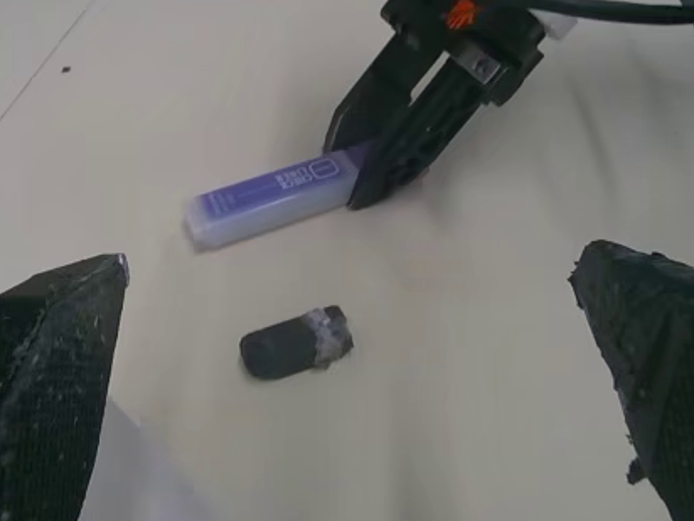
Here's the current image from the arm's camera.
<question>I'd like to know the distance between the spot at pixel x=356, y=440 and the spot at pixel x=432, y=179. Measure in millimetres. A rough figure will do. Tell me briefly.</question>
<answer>approx 126 mm</answer>
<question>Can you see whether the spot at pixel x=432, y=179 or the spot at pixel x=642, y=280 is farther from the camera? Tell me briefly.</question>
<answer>The spot at pixel x=432, y=179, by depth.</answer>
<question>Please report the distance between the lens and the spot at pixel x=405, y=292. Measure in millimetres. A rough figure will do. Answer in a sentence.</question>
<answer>I'd say 255 mm.</answer>
